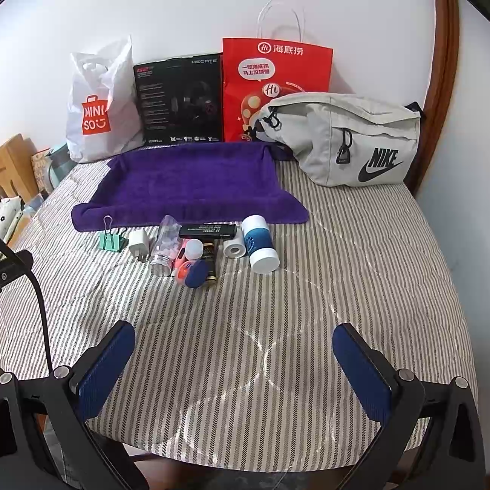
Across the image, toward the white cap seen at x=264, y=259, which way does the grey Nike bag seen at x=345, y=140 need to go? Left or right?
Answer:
left
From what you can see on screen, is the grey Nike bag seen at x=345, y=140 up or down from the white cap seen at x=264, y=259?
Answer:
up
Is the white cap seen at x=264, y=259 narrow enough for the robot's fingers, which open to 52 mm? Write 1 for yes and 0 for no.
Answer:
1
